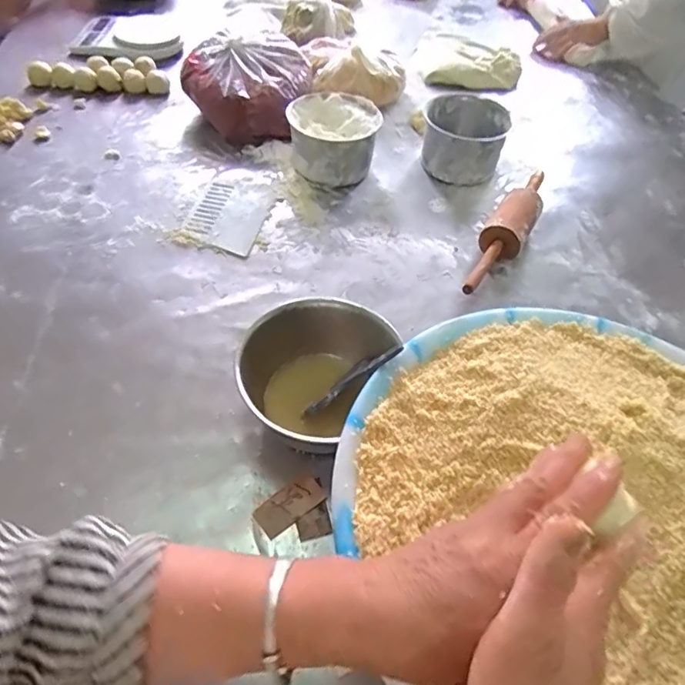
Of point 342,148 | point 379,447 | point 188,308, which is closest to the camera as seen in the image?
point 379,447

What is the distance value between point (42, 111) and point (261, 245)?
1.732 feet

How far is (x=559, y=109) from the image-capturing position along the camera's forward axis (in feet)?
3.522

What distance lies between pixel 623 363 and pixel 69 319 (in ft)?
2.120

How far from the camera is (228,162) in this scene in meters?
0.859

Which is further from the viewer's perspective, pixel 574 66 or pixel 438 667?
pixel 574 66

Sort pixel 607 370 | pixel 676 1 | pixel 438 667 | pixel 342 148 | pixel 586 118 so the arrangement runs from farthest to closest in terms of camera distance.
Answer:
1. pixel 676 1
2. pixel 586 118
3. pixel 342 148
4. pixel 607 370
5. pixel 438 667

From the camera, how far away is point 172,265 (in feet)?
2.345

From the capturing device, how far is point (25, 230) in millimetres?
735

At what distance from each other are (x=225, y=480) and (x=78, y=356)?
25.4 centimetres

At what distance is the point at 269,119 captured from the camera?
2.875 ft

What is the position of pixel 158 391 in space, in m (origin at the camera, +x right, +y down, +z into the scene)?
(-0.215, 0.057, 0.593)

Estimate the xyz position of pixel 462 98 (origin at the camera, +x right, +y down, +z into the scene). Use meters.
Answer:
(0.205, -0.416, 0.861)

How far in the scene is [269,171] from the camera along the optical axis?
843 mm

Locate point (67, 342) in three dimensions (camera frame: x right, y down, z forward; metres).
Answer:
(-0.345, 0.000, 0.634)

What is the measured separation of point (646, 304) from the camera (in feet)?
2.589

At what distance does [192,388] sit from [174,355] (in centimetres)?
4.9

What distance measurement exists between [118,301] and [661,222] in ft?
3.051

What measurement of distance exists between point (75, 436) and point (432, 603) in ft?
1.424

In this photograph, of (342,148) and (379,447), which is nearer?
(379,447)

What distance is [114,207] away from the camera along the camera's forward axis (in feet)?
2.556

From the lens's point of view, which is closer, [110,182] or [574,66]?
[110,182]

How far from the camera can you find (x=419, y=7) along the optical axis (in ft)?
4.229
